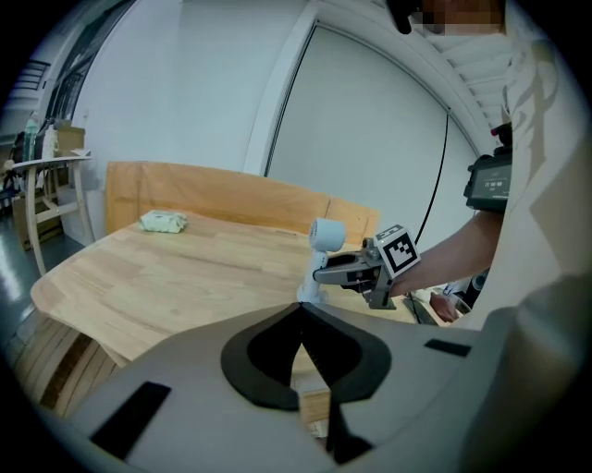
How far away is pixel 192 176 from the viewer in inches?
24.76

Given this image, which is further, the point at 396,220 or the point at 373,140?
the point at 396,220

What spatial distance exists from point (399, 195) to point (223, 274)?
1.54 m

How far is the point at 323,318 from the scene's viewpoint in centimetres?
7.9

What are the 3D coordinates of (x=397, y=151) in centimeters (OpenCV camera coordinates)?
(91.0, -78.4, 101.6)

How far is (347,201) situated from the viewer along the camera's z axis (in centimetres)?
84.9

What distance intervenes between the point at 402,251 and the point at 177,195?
39.71 inches

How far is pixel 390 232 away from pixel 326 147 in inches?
38.51

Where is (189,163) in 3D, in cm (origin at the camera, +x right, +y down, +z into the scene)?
(-64.6, -42.4, 64.6)

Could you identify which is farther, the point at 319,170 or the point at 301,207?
the point at 319,170

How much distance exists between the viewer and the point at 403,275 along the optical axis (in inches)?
8.50

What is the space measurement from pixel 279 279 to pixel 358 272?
234 mm

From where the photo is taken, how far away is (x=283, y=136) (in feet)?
2.87

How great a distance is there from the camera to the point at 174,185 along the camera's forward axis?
2.023 feet

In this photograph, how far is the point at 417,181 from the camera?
1149 millimetres

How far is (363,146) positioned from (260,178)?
0.90 meters

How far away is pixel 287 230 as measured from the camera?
829mm

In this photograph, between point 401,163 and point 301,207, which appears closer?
point 301,207

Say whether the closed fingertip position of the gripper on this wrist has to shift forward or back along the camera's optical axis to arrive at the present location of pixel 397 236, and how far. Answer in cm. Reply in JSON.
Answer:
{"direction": "forward", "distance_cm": 9.0}

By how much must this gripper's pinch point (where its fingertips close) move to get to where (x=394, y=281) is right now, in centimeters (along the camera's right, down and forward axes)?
(16.9, 3.2, 11.3)

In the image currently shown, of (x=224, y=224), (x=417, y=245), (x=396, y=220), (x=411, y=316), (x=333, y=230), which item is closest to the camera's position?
(x=333, y=230)

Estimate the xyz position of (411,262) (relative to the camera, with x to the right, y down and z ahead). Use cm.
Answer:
(19.1, 4.7, 19.8)

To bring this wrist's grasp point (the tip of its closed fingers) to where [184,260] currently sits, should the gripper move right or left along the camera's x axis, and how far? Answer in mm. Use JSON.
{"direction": "left", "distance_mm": 334}

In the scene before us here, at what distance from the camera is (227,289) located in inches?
11.55

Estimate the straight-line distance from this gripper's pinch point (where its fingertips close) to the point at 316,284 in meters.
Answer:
0.16

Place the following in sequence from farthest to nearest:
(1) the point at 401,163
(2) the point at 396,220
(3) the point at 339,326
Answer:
(2) the point at 396,220 > (1) the point at 401,163 > (3) the point at 339,326

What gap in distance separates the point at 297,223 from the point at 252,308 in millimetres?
614
